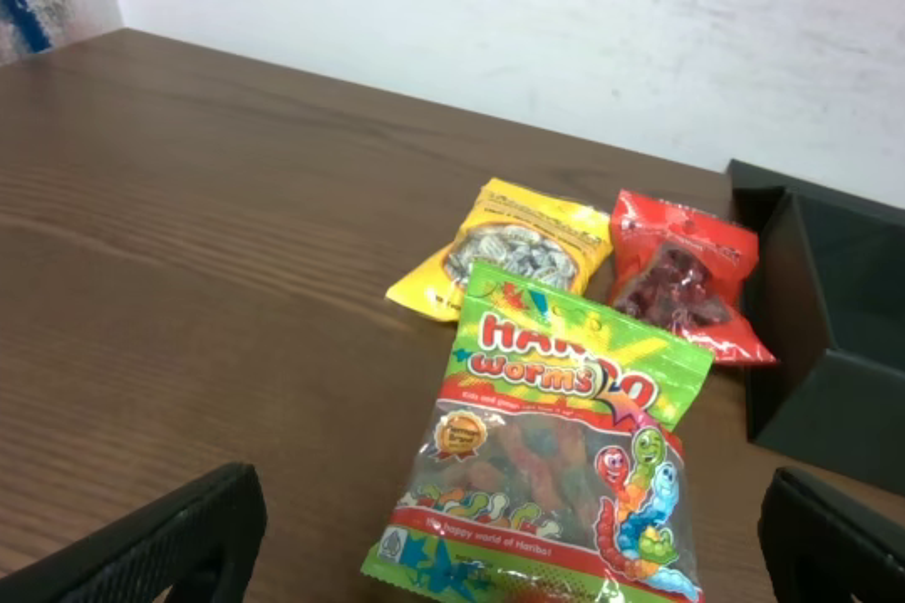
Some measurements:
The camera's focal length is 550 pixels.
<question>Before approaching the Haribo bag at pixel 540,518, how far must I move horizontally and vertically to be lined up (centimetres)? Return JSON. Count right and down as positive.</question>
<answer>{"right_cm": 1.4, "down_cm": 11.3}</answer>
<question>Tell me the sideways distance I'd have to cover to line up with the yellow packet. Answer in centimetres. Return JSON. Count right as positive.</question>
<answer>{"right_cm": 1.6}</answer>
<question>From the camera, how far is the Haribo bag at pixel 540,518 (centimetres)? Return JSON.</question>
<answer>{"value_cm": 23.2}</answer>
